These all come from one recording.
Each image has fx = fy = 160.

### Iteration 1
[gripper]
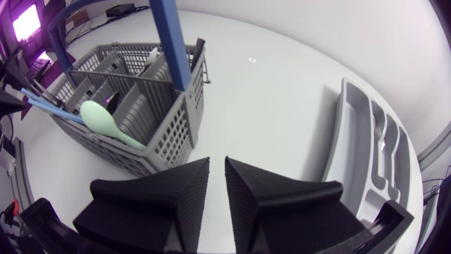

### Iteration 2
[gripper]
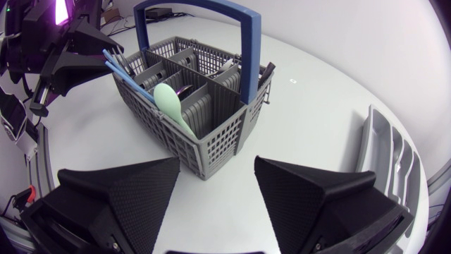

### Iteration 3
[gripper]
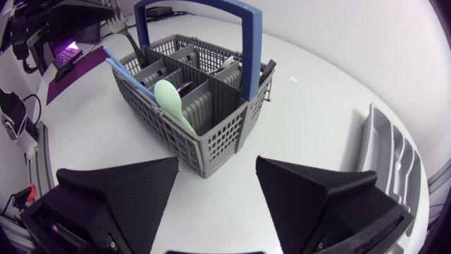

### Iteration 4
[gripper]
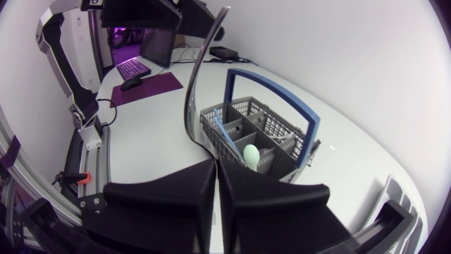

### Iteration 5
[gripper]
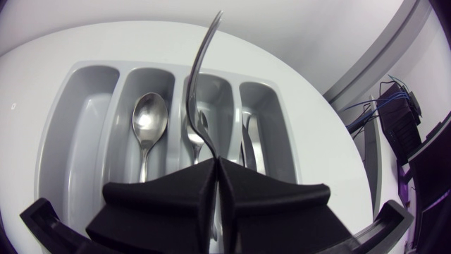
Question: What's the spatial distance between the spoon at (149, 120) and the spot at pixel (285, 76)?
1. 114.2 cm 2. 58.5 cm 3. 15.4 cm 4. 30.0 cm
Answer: 4

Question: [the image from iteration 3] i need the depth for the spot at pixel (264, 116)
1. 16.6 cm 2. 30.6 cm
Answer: 2

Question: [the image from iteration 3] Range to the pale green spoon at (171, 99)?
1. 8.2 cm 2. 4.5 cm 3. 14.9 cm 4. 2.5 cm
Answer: 3

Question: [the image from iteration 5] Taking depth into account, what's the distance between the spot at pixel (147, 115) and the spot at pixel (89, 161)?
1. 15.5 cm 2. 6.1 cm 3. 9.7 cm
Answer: 3

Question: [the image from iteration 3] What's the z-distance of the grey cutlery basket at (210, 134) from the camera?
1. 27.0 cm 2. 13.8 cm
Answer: 2

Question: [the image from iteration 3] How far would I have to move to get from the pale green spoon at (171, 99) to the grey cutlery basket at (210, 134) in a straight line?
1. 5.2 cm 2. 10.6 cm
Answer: 1

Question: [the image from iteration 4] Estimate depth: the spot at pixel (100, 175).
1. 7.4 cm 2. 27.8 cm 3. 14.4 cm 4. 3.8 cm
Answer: 2

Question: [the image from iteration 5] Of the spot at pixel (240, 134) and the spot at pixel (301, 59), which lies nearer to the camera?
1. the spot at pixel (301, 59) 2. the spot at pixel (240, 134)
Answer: 2

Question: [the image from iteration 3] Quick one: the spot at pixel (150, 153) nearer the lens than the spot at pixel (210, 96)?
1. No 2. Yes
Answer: 1

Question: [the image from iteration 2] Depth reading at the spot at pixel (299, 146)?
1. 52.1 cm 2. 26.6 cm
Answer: 2

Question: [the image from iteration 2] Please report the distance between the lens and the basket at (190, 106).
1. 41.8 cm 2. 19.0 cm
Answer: 2

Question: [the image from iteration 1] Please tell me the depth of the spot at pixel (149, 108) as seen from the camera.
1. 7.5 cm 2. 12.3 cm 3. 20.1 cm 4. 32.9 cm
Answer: 3

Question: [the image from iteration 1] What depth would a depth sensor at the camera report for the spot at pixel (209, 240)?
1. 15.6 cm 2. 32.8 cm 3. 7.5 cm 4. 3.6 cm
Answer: 1

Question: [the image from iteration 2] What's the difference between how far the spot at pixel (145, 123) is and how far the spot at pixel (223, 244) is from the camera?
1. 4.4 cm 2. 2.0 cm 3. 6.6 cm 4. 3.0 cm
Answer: 3

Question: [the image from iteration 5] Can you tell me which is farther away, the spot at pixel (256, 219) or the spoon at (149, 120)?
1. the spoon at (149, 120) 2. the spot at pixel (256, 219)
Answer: 1

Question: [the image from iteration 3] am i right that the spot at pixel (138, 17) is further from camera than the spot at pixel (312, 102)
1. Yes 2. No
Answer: 2

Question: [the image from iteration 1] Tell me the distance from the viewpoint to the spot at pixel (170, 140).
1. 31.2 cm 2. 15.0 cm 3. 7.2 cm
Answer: 2

